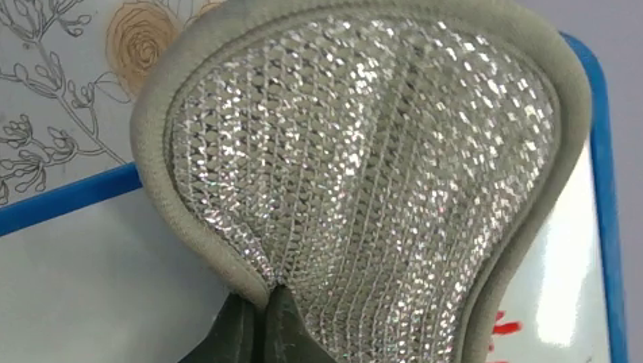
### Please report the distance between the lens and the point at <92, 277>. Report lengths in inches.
Close to 5.4 in.

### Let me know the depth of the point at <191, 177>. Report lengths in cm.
11.6 cm or so.

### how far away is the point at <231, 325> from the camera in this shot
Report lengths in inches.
That's 4.4 in.

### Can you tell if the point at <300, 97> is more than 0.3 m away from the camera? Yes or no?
no

